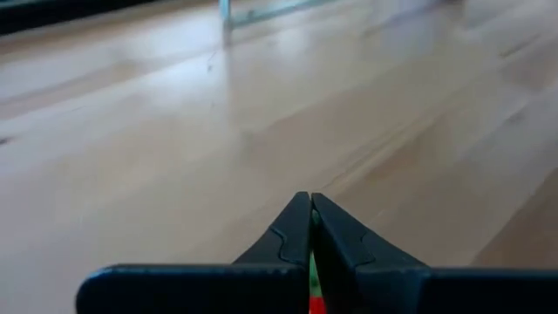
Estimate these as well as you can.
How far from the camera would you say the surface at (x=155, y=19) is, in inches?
That's 9.8in.
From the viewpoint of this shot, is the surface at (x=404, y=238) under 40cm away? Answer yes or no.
Yes.
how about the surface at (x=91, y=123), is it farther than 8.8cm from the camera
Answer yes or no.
Yes.
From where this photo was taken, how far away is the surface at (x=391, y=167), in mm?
That's 181mm.
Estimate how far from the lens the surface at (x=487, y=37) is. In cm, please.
The camera is 29.4cm from the surface at (x=487, y=37).
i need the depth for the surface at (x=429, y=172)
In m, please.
It's roughly 0.182m from the lens.
